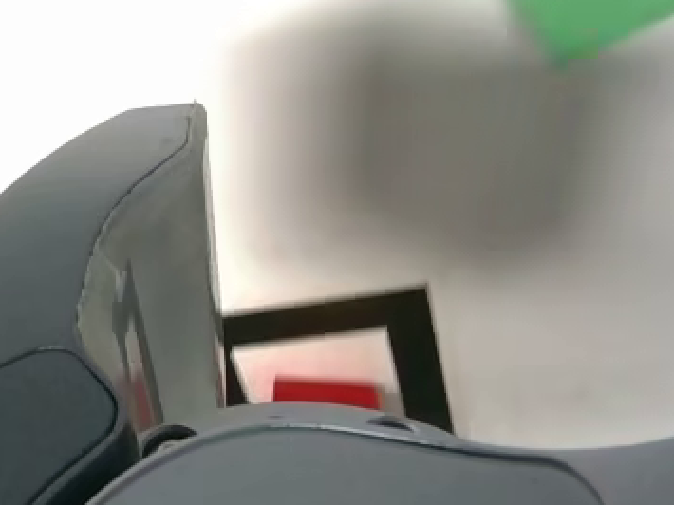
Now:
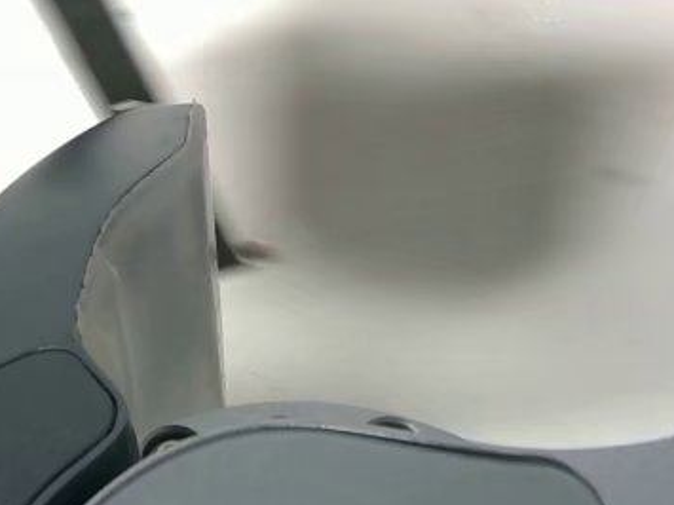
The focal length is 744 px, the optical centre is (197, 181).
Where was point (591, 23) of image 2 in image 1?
hidden
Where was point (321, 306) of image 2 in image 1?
out of view
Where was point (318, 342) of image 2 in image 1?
out of view
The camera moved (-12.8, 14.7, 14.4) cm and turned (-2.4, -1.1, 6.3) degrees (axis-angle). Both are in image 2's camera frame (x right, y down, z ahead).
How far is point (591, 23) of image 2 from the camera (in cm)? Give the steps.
Same point in image 1: hidden, so can't triangulate
Depth by eye ~ 19.5 cm
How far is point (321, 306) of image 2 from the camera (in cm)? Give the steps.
Same point in image 1: out of view, so can't triangulate
Depth by eye ~ 25.8 cm
